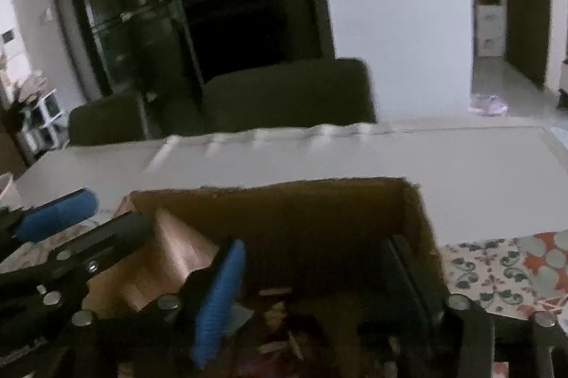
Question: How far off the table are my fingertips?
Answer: 17.8 cm.

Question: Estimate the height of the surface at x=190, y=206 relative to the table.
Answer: 13.7 cm.

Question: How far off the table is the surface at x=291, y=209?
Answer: 13.0 cm.

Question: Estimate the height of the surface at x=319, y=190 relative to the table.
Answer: 14.4 cm.

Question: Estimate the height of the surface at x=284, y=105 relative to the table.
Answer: 3.7 cm.

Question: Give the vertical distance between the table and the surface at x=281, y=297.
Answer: 1.9 cm.

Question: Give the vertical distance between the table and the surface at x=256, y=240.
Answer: 9.7 cm.

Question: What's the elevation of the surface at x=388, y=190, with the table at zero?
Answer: 14.0 cm.

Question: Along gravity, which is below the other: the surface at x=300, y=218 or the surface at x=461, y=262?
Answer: The surface at x=461, y=262.

